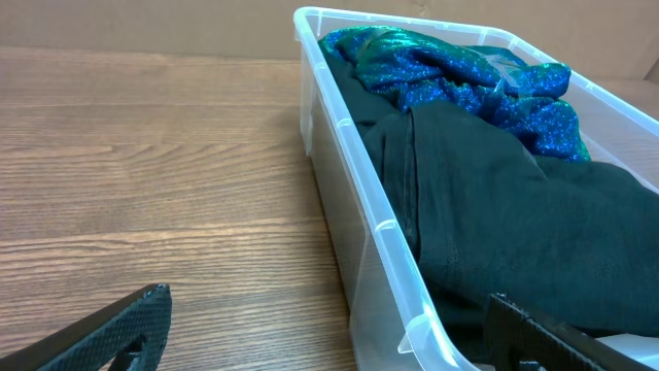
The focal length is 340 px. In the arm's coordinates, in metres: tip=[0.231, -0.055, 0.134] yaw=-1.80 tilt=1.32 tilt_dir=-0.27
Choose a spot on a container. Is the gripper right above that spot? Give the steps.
Container: at (406, 315)
Going straight down, the gripper lands: below the image
Offset right in the image ≈ 0.030 m
Offset up in the image ≈ 0.007 m
Image right, in the arm's axes = (cos(yaw), sin(yaw)) = (cos(-1.80), sin(-1.80)) = (-0.227, -0.974)
Image up, in the arm's axes = (-sin(yaw), cos(yaw)) = (0.974, -0.227)
Move = offset right · image right + offset up · image up = 0.030 · (-0.227, -0.974) + 0.007 · (0.974, -0.227) = (0.000, -0.031) m
Target = tip + move = (0.231, -0.055) + (0.000, -0.031) = (0.231, -0.086) m
Distance to move = √(0.000² + (-0.031)²) = 0.031 m
Lined up (within 0.02 m)? 0.031 ≥ 0.02, so no
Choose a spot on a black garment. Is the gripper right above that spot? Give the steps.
Black garment: at (531, 227)
Going straight down, the gripper lands: below the image
Offset right in the image ≈ 0.099 m
Offset up in the image ≈ 0.056 m
Image right, in the arm's axes = (cos(yaw), sin(yaw)) = (cos(-1.80), sin(-1.80)) = (-0.227, -0.974)
Image up, in the arm's axes = (-sin(yaw), cos(yaw)) = (0.974, -0.227)
Move = offset right · image right + offset up · image up = 0.099 · (-0.227, -0.974) + 0.056 · (0.974, -0.227) = (0.032, -0.109) m
Target = tip + move = (0.231, -0.055) + (0.032, -0.109) = (0.263, -0.164) m
Distance to move = √(0.032² + (-0.109)²) = 0.114 m
Lined up (within 0.02 m)? 0.114 ≥ 0.02, so no
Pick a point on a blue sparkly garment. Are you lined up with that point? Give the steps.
Blue sparkly garment: at (415, 68)
Going straight down, the gripper lands: below the image
Offset right in the image ≈ 0.064 m
Offset up in the image ≈ 0.194 m
Image right, in the arm's axes = (cos(yaw), sin(yaw)) = (cos(-1.80), sin(-1.80)) = (-0.227, -0.974)
Image up, in the arm's axes = (-sin(yaw), cos(yaw)) = (0.974, -0.227)
Move = offset right · image right + offset up · image up = 0.064 · (-0.227, -0.974) + 0.194 · (0.974, -0.227) = (0.174, -0.106) m
Target = tip + move = (0.231, -0.055) + (0.174, -0.106) = (0.405, -0.161) m
Distance to move = √(0.174² + (-0.106)²) = 0.204 m
Lined up (within 0.02 m)? 0.204 ≥ 0.02, so no
